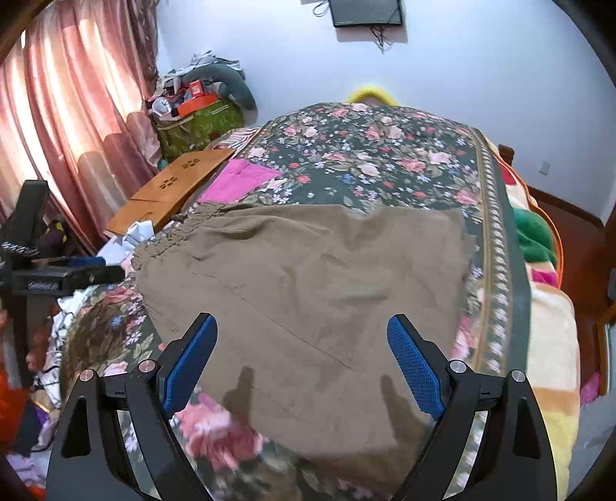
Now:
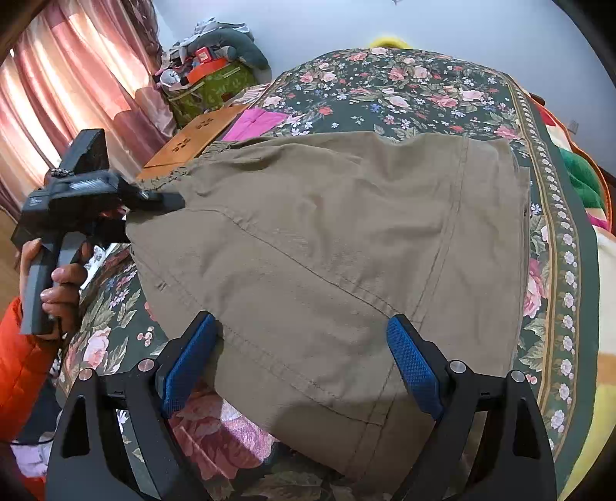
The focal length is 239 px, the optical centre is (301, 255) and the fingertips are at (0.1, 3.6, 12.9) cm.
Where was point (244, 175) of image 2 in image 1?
[233, 243]
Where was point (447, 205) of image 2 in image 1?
[396, 274]
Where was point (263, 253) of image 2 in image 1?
[249, 312]
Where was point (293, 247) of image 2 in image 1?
[273, 310]
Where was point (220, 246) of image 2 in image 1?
[215, 303]
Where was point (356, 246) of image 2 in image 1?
[320, 310]
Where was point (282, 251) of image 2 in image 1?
[264, 312]
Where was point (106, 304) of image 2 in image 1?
[118, 341]
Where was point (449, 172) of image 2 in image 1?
[402, 243]
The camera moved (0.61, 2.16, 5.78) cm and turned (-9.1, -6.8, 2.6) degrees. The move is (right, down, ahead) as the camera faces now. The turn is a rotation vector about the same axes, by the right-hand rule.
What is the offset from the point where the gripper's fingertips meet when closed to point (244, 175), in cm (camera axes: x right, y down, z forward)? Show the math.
In image 1: (233, 243)
Lens distortion: too large to triangulate
Depth ≈ 21.6 cm
Right of the camera ≈ -5.5 cm
Down from the camera ≈ -7.8 cm
From the fingertips = (right, down, depth) − fingertips = (-5.5, -7.8, 21.6) − (0.1, 3.6, 12.9) = (-5.6, -11.4, 8.7) cm
Would the fingertips close on that exact spot? no
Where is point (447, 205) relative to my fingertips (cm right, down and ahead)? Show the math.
In image 1: (396, 274)
Lens distortion: too large to triangulate
Depth ≈ 16.3 cm
Right of the camera ≈ 11.8 cm
Down from the camera ≈ -4.0 cm
From the fingertips = (right, down, depth) − fingertips = (11.8, -4.0, 16.3) − (0.1, 3.6, 12.9) = (11.7, -7.6, 3.4) cm
Would the fingertips close on that exact spot? no
